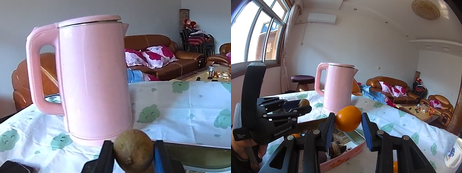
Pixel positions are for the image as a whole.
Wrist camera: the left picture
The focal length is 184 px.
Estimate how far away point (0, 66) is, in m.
1.757
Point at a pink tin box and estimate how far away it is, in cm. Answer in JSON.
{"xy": [210, 158], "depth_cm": 23.7}
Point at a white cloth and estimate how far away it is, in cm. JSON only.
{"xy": [198, 110], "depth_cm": 40.5}
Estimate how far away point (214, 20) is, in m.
3.831
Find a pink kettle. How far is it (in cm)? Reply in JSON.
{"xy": [93, 80], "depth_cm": 29.9}
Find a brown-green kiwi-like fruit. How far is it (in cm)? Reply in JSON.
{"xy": [133, 155], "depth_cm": 10.4}
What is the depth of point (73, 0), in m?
2.272
